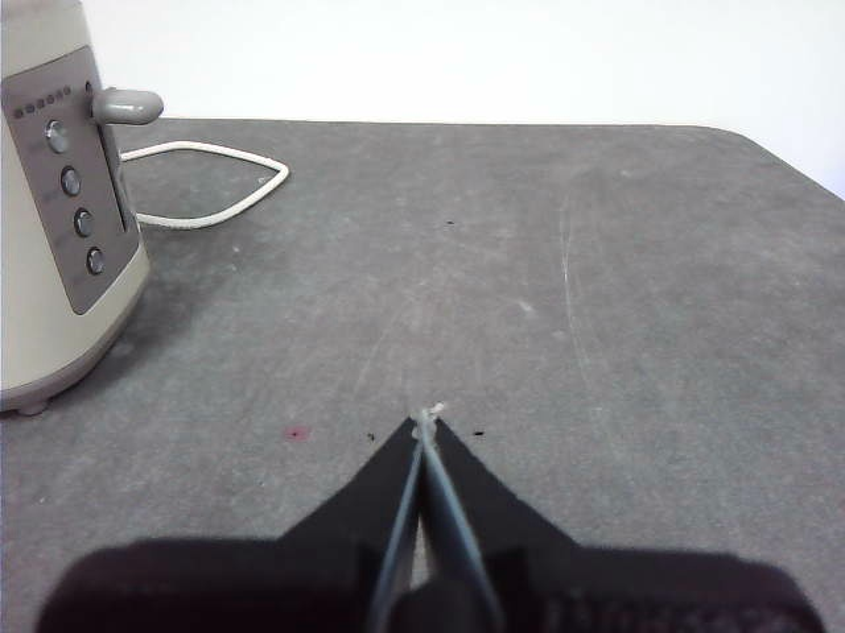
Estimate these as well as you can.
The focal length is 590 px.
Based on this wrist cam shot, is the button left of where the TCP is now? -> Yep
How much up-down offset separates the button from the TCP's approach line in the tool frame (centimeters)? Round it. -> up by 5
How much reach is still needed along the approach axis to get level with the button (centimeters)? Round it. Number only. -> 16
